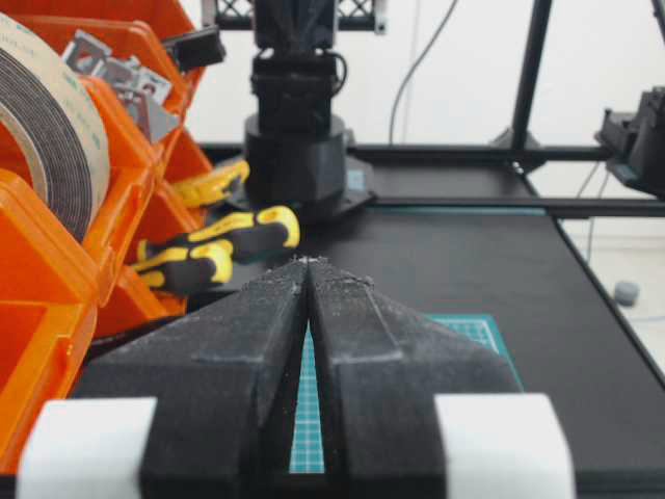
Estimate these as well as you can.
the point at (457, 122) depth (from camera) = 1.46 m.
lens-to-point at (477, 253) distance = 0.67 m.
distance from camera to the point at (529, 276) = 0.64 m.
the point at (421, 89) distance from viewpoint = 1.42 m.
